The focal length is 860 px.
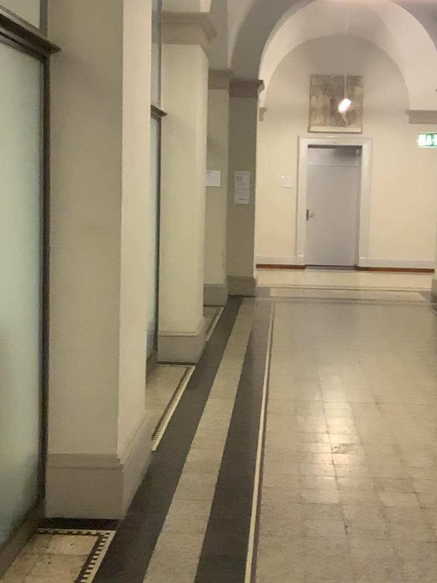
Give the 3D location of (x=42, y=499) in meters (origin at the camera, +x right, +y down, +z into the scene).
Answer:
(-0.83, 0.98, 4.18)

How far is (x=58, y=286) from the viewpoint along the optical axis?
404 cm

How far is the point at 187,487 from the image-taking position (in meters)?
4.46

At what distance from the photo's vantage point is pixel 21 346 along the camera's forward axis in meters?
4.05

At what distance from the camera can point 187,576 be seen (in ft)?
11.4

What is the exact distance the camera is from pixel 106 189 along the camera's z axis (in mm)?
3986

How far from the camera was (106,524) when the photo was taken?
400 centimetres

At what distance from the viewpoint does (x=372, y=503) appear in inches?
167

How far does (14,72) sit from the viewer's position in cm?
361

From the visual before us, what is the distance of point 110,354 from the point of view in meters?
4.09
